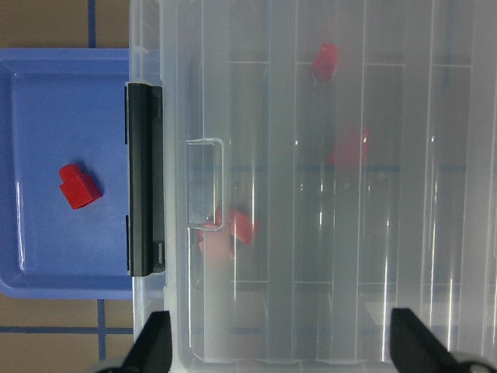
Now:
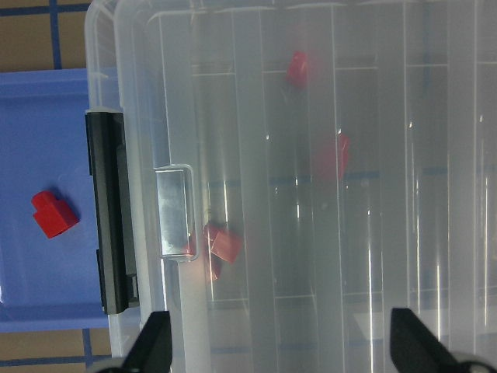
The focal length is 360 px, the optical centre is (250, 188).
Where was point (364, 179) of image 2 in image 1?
[386, 172]
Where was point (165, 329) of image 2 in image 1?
on the gripper
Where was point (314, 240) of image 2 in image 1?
[332, 226]
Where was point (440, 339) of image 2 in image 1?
[447, 332]
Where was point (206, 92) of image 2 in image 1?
[241, 77]
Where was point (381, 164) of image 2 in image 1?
[404, 158]
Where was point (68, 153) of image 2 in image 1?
[97, 130]
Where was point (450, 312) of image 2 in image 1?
[458, 307]
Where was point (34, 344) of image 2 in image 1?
[49, 311]
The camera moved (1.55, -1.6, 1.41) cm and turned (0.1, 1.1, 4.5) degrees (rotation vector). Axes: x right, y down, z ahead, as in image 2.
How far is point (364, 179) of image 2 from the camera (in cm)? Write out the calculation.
In image 1: (386, 172)
Lens distortion: small
Without the rotation = (386, 172) rotated by (-0.1, -1.1, -4.5) degrees = (377, 162)
Parallax in y = 162 − 179 = -17 px
Pixels from centre = 162 − 188 = -26 px
Depth = (focal length × move down − pixels from centre × move ahead) ÷ parallax = (360 × (-1.6) − (-26) × 1.41) ÷ (-17) = (-576 − (-36.66)) ÷ (-17) = -539.34 ÷ (-17) = 31.7 cm
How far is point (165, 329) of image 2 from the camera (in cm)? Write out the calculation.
In image 1: it moves with the camera, so can't triangulate
Depth by eye ≈ 13.8 cm
